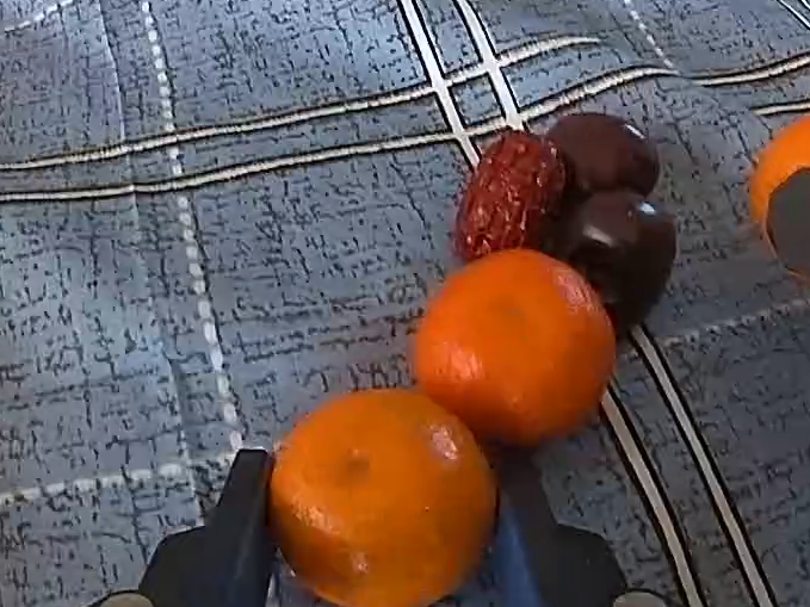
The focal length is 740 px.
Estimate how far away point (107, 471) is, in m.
0.12
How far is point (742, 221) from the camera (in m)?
0.17
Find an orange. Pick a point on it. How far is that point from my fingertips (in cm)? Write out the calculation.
Where the fingertips would meet: pixel (381, 471), depth ≈ 13.1 cm
Orange: pixel (383, 496), depth ≈ 10.0 cm
Ahead = object depth - fingertip depth = 10.0 - 13.1 = -3.1 cm
Right of the fingertips ≈ 0.0 cm
Down from the fingertips ≈ -0.4 cm
Total distance = √(ahead² + right² + down²) = √((-3.1)² + 0.0² + (-0.4)²) = 3.1 cm
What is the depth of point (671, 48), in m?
0.21
